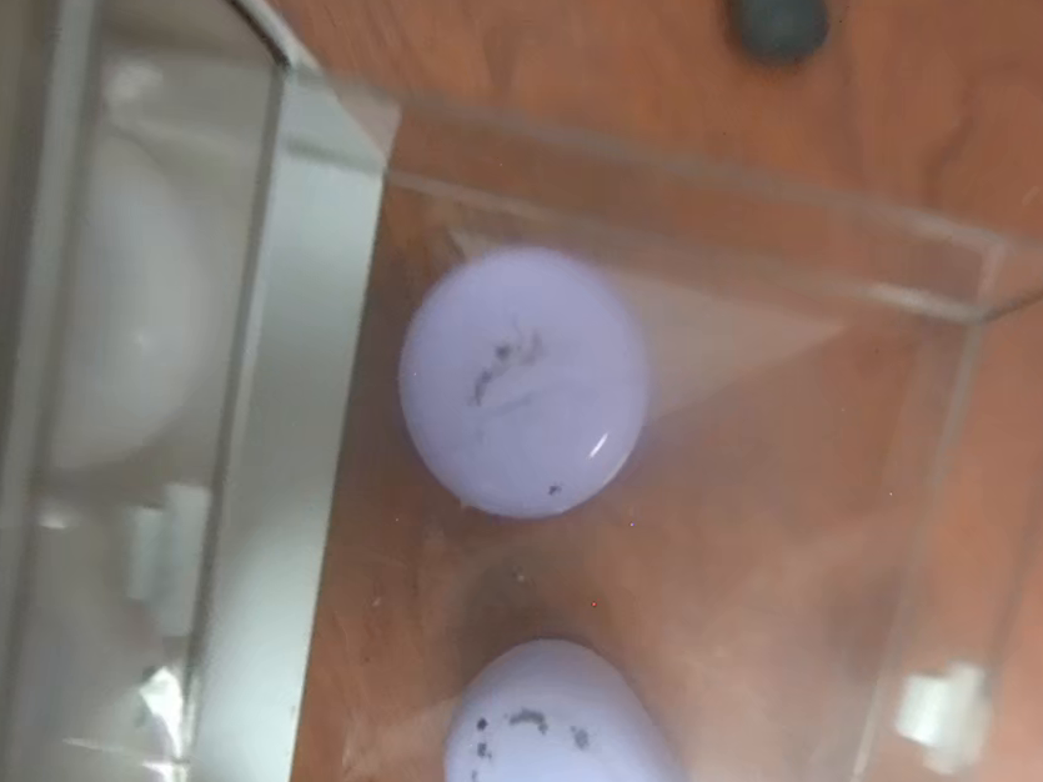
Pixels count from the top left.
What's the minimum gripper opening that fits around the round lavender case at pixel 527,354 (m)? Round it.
roughly 0.05m
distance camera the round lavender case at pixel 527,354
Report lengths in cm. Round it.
roughly 16cm
